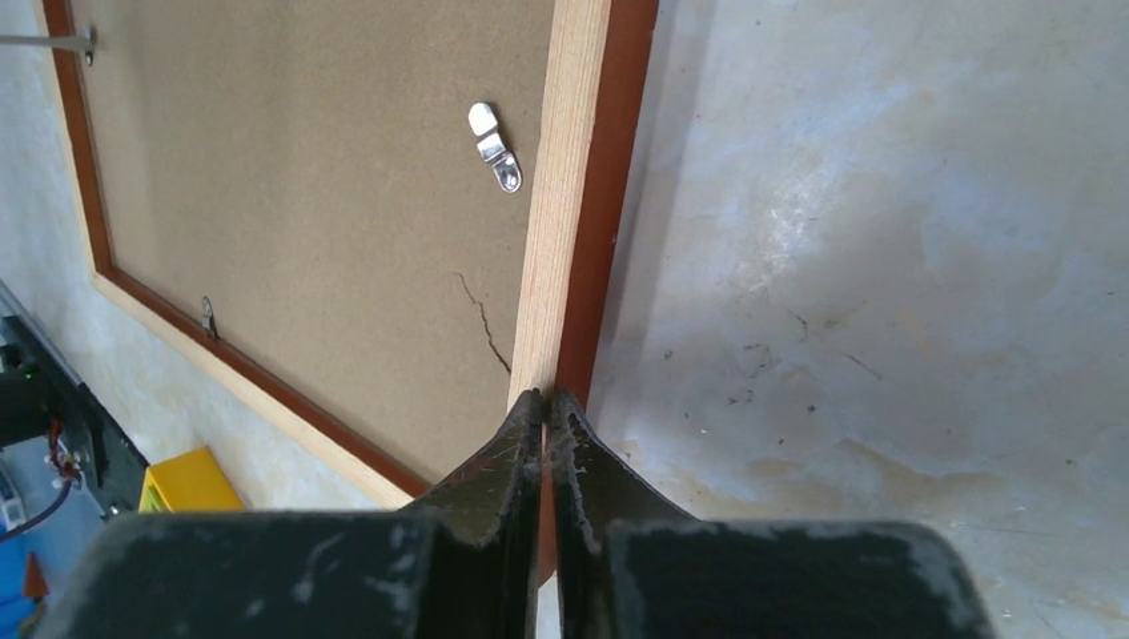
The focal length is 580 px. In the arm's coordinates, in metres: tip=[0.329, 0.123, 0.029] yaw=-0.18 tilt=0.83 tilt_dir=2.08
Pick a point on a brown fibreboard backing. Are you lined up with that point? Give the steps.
Brown fibreboard backing: at (308, 205)
Where the gripper would land, going straight down: (587, 382)
Offset right in the picture ≈ -0.125 m
Offset up in the picture ≈ 0.044 m
Picture right, in the arm's axes = (cos(yaw), sin(yaw)) = (cos(-0.18), sin(-0.18)) = (0.984, -0.179)
Picture up, in the arm's axes = (-sin(yaw), cos(yaw)) = (0.179, 0.984)
Move = offset right × picture right + offset up × picture up = -0.125 × (0.984, -0.179) + 0.044 × (0.179, 0.984) = (-0.115, 0.066) m
New position = tip + move = (0.329, 0.123) + (-0.115, 0.066) = (0.214, 0.189) m
Distance to move = √((-0.115)² + 0.066²) = 0.133 m
Lined up (within 0.02 m)? 0.133 ≥ 0.02, so no
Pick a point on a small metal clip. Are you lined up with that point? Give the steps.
Small metal clip: at (495, 153)
Where the gripper would land, going straight down: (587, 382)
Offset right in the picture ≈ -0.027 m
Offset up in the picture ≈ 0.062 m
Picture right, in the arm's axes = (cos(yaw), sin(yaw)) = (cos(-0.18), sin(-0.18)) = (0.984, -0.179)
Picture up, in the arm's axes = (-sin(yaw), cos(yaw)) = (0.179, 0.984)
Move = offset right × picture right + offset up × picture up = -0.027 × (0.984, -0.179) + 0.062 × (0.179, 0.984) = (-0.015, 0.066) m
New position = tip + move = (0.329, 0.123) + (-0.015, 0.066) = (0.314, 0.189) m
Distance to move = √((-0.015)² + 0.066²) = 0.068 m
Lined up (within 0.02 m)? 0.068 ≥ 0.02, so no
